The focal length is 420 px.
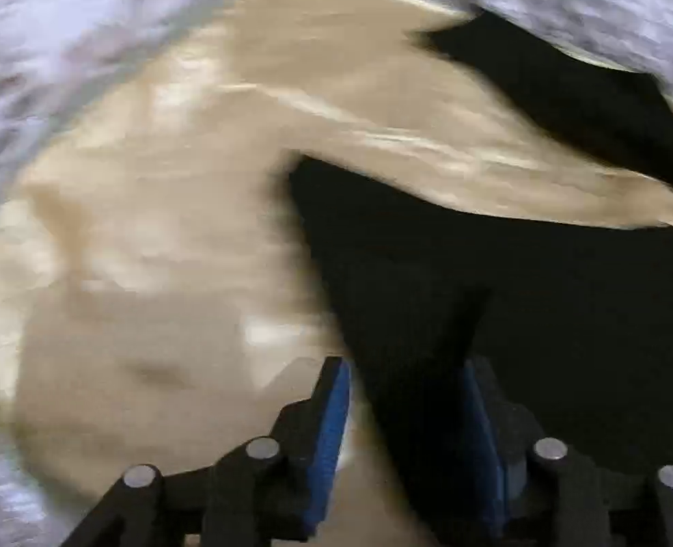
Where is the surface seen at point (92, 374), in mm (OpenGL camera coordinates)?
(-88, -36, -128)

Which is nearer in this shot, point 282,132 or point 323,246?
point 323,246

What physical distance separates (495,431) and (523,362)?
0.056 meters

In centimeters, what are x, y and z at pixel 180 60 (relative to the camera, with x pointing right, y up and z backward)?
(-10.5, 13.2, -23.1)

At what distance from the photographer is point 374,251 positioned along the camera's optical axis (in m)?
0.163

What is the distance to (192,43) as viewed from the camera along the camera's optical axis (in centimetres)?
23.9

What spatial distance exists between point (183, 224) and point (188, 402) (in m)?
0.078

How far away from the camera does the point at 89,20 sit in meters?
0.187

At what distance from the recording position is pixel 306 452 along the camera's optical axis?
3.15 inches

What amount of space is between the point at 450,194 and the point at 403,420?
12.5 cm

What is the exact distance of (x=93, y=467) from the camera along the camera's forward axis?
110mm

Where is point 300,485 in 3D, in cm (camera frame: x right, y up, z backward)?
(-0.8, -4.2, -7.5)

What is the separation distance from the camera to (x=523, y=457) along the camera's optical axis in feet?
0.238

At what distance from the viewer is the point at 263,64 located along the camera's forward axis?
249mm

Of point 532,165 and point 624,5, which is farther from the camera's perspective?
point 624,5

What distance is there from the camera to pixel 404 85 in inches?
10.07

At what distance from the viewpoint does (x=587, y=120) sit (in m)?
0.241

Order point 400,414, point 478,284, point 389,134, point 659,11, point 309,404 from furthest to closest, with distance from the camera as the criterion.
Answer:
point 659,11 > point 389,134 > point 478,284 > point 400,414 > point 309,404

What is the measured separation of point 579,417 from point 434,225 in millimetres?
96

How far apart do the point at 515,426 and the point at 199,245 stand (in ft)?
0.439

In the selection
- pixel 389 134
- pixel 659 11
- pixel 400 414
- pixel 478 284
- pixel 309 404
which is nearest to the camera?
pixel 309 404

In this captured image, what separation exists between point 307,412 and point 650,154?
0.271 metres

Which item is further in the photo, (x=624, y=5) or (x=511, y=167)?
(x=624, y=5)
